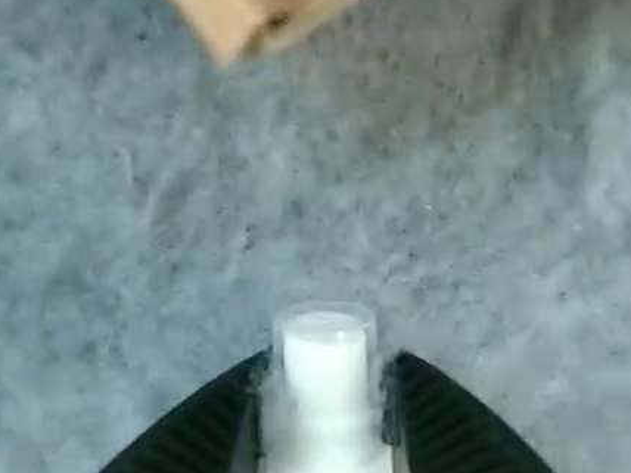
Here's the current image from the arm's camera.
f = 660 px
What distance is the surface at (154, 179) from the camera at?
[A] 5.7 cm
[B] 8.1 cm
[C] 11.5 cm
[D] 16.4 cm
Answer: [C] 11.5 cm
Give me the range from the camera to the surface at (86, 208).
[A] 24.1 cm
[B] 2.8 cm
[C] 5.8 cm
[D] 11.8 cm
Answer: [D] 11.8 cm
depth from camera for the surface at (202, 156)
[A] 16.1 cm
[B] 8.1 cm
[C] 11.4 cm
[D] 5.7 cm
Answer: [C] 11.4 cm
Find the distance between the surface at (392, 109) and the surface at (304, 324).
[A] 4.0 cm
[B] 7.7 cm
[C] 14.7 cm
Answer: [A] 4.0 cm
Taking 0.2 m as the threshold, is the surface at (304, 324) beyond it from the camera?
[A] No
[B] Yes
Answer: [A] No
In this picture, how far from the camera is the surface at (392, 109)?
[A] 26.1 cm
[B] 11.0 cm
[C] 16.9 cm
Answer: [B] 11.0 cm
